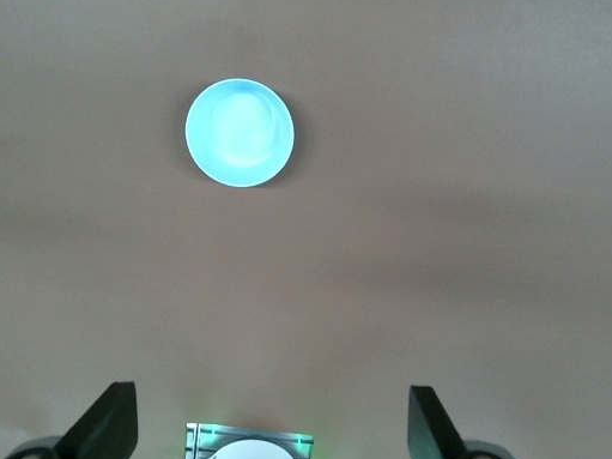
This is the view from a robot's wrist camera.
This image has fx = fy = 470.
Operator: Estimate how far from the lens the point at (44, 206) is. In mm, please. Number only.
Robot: 586
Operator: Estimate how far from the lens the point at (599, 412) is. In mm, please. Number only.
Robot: 725
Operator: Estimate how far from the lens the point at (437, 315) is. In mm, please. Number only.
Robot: 656
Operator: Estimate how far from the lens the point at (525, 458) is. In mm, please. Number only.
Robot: 753
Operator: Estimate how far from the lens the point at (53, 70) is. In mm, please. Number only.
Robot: 530
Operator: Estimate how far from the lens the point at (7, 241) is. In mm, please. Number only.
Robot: 600
